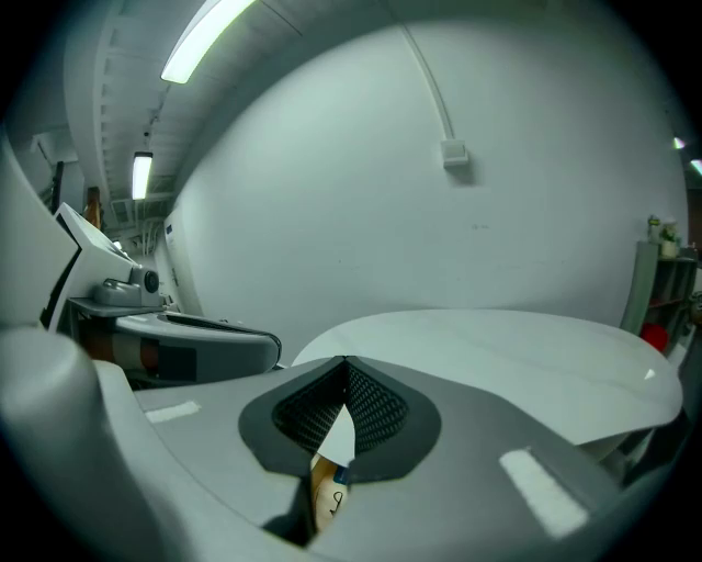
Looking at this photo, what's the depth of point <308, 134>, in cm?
~64.4 cm
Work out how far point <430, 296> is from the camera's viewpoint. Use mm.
~633 mm
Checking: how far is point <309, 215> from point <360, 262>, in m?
~0.341 m
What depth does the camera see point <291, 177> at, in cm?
~75.1 cm
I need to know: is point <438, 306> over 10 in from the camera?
Yep
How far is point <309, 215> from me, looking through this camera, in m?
~0.769 m
